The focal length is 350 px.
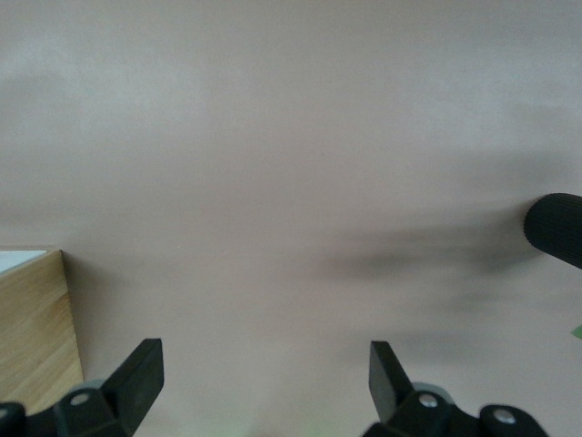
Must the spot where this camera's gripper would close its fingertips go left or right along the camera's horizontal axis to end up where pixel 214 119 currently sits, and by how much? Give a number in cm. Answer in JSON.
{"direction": "left", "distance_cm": 10.7}

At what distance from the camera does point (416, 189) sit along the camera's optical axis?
0.549m

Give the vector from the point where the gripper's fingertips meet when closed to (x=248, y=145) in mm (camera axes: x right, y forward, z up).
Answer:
(-57, 368, 173)

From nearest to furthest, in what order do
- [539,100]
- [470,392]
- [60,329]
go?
[539,100] < [60,329] < [470,392]

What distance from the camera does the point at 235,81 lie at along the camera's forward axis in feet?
1.671

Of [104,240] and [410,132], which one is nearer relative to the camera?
[410,132]

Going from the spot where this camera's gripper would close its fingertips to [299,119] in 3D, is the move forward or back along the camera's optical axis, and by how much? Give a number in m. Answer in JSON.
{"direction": "forward", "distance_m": 0.359}

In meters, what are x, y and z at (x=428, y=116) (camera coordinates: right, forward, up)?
(0.201, 0.521, 0.155)

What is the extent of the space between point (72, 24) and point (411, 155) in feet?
1.719

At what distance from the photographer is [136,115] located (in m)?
0.521

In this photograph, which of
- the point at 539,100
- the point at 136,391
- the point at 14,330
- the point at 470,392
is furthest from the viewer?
the point at 470,392

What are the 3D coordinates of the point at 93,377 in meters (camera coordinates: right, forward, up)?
(-0.364, 0.634, -0.286)

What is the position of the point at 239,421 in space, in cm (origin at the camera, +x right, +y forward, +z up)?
(-10.1, 65.6, -37.7)

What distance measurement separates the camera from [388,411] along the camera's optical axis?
128 mm

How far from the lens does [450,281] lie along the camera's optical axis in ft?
1.923

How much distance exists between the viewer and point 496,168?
1.773ft

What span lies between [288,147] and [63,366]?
517mm

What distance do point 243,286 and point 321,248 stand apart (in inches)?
5.71

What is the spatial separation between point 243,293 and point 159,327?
161 mm

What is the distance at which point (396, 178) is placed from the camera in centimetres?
54.5

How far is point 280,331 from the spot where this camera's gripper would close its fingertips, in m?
0.465

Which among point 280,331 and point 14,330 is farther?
point 280,331

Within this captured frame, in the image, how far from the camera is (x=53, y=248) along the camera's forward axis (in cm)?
57.3

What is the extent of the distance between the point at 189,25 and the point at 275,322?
0.479m

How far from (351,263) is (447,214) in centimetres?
17.2

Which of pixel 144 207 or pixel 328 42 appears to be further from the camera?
pixel 144 207

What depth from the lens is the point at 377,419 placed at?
654mm
